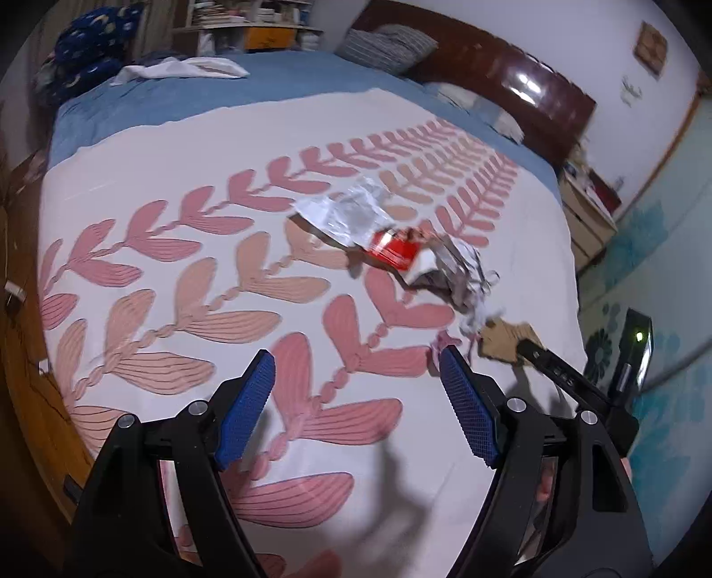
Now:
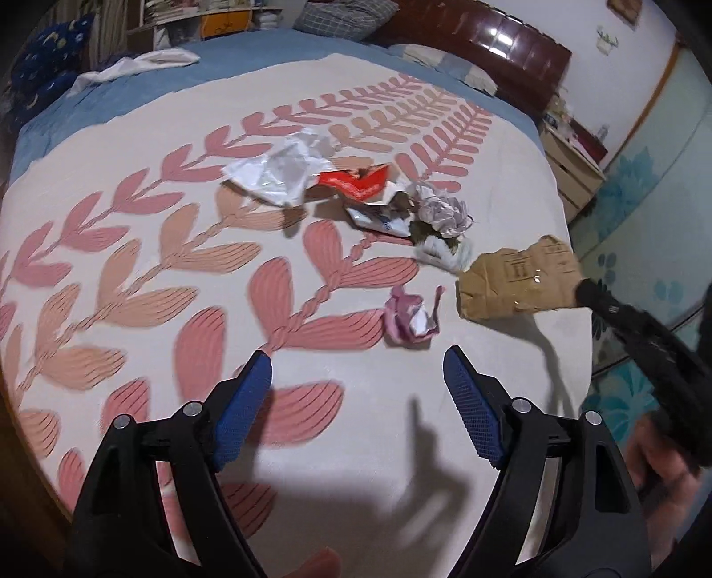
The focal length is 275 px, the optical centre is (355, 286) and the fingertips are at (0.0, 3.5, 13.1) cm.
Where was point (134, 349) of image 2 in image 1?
[221, 362]
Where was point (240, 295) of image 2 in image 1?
[317, 324]
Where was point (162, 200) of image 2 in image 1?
[232, 223]
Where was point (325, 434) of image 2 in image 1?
[385, 440]
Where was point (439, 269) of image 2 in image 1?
[471, 317]
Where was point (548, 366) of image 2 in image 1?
[553, 402]
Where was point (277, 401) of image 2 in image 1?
[350, 413]
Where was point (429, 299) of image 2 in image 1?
[464, 341]
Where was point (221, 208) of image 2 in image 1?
[291, 241]
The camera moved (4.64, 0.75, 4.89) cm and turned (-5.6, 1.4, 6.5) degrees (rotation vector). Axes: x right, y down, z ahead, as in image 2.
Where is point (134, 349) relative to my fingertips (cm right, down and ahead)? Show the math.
In image 1: (221, 362)
Lens distortion: too large to triangulate
Depth ~ 12.9 cm
Right of the camera ~ -14.1 cm
Down from the camera ~ 4.0 cm
Offset = (right, down, depth) - fingertips = (-14.1, 4.0, 12.9) - (0.0, 3.5, 13.1) = (-14.1, 0.5, -0.2) cm
Would the fingertips close on that exact spot? no
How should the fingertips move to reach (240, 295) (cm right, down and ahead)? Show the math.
In image 1: (317, 324)
Lens distortion: too large to triangulate
Depth ~ 18.2 cm
Right of the camera ~ -8.2 cm
Down from the camera ~ 0.6 cm
Offset = (right, down, depth) - fingertips = (-8.2, 0.6, 18.2) - (0.0, 3.5, 13.1) = (-8.2, -2.9, 5.1) cm
Would the fingertips close on that exact spot? no
